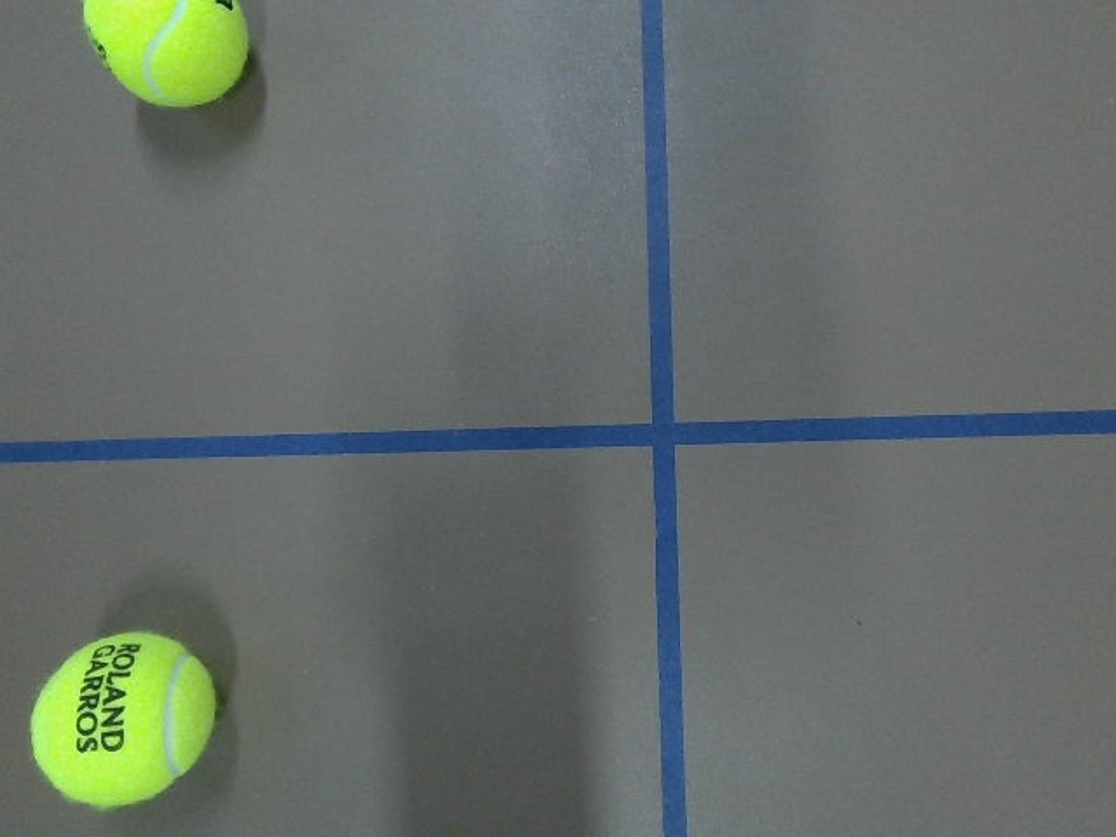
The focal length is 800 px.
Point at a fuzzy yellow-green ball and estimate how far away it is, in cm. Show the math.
Position in the image: (122, 719)
Edge pixels: (66, 663), (178, 775)
Size in the image = √((178 − 66)² + (775 − 663)²) = 158 px
Physical size ≈ 6.4 cm
Distance from the camera = focal length × physical size / size in the image = 800 × 6.4 / 158 = 32.4 cm
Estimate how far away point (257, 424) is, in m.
0.385
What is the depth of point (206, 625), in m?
0.378
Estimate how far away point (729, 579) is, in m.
0.358
